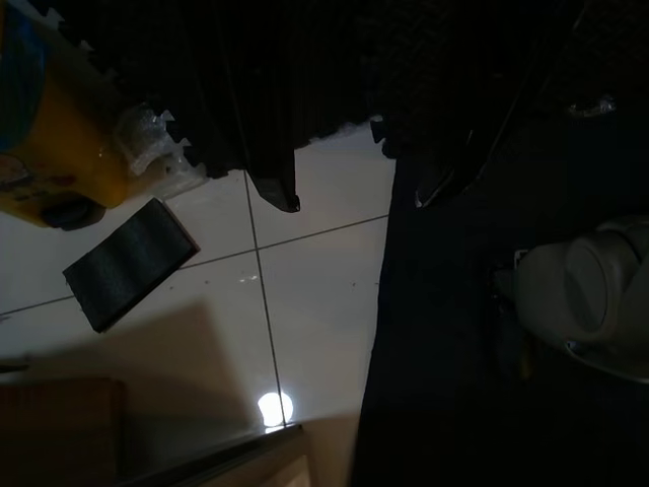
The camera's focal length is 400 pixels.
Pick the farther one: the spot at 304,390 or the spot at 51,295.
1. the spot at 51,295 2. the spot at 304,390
1.

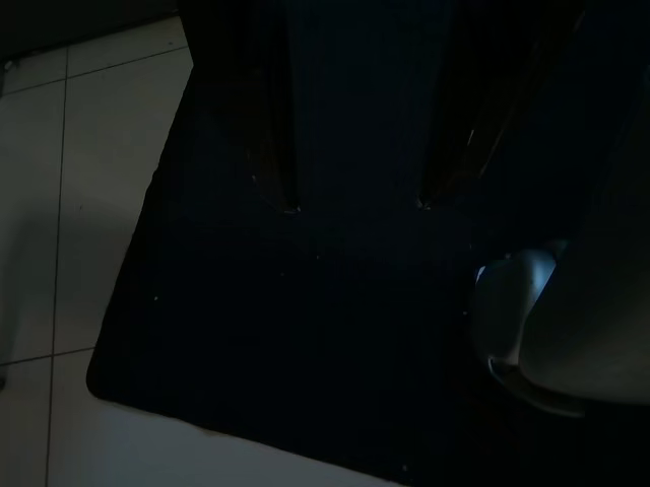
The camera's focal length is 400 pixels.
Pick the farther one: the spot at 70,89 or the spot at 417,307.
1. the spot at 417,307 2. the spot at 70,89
2.

